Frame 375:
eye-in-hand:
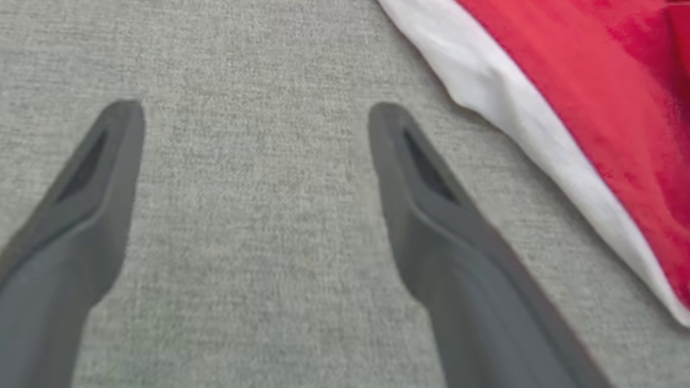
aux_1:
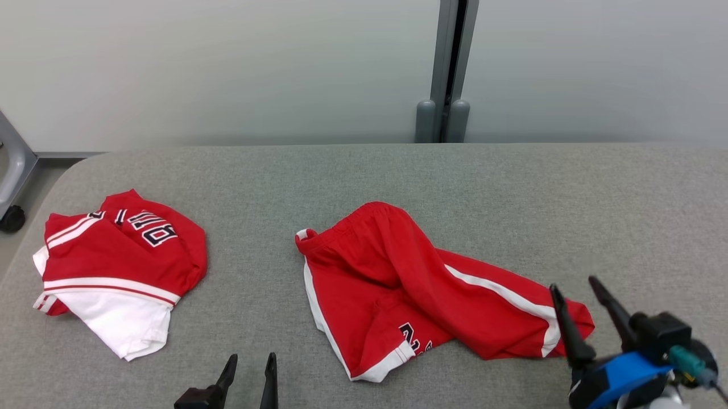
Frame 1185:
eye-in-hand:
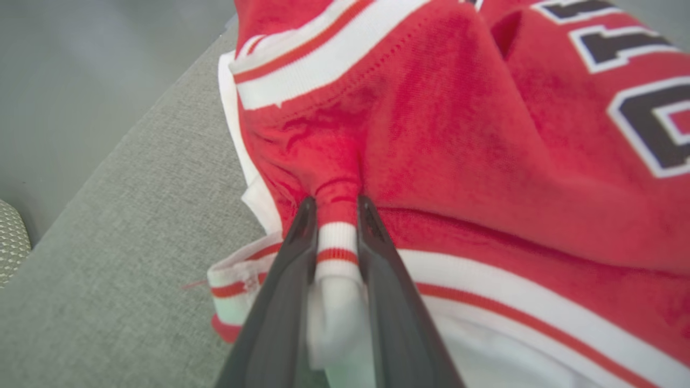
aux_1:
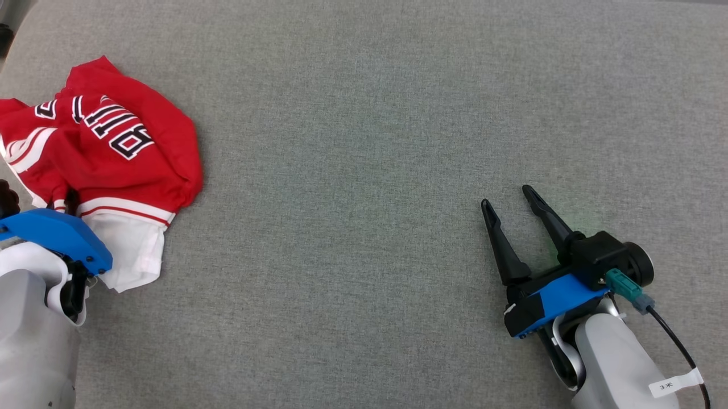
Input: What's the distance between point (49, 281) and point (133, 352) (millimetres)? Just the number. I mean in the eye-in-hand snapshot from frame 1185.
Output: 64
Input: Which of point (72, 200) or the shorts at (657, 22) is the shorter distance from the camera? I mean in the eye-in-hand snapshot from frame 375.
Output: point (72, 200)
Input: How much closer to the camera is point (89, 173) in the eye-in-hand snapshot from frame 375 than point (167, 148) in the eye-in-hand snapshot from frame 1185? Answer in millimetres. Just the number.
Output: 55
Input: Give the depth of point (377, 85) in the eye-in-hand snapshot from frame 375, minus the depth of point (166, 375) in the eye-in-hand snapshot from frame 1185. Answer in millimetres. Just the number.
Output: 85
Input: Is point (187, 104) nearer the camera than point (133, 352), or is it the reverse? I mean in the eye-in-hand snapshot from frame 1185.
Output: point (133, 352)
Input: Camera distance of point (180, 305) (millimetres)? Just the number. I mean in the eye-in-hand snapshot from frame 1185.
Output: 103
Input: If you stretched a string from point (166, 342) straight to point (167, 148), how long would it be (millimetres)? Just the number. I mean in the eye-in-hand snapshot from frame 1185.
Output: 96
